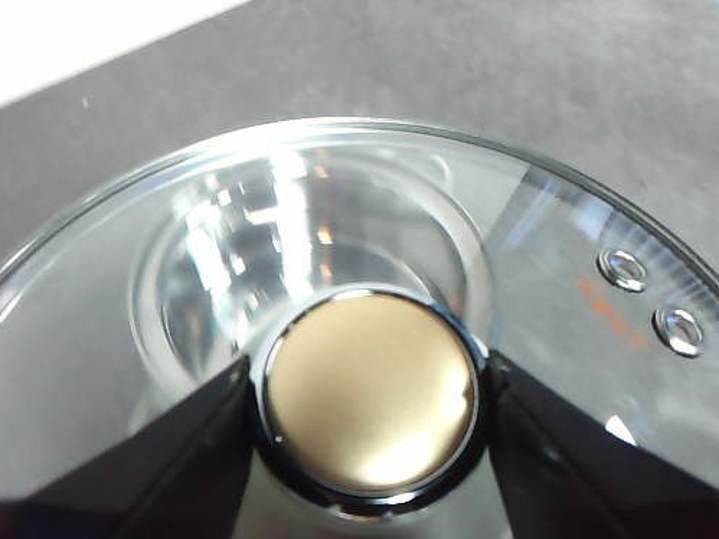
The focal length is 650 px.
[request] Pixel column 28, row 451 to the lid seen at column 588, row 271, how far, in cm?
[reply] ~38.6 centimeters
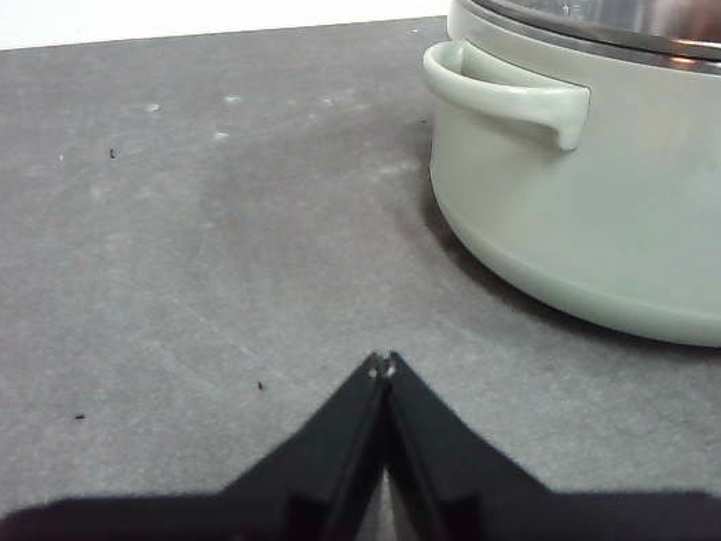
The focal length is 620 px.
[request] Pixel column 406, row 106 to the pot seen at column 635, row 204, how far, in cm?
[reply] ~30.5 centimeters
